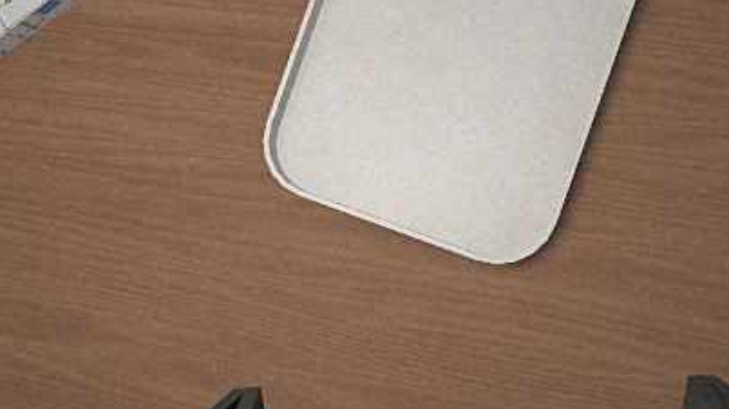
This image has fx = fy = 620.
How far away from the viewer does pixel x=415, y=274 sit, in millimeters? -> 371 mm
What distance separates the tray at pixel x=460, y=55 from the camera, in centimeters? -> 36.8 cm
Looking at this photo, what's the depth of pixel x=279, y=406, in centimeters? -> 38.8 cm
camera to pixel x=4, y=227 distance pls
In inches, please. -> 17.6 in
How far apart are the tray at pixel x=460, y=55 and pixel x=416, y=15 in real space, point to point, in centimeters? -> 3.7 cm
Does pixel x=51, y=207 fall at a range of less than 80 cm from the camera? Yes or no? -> Yes
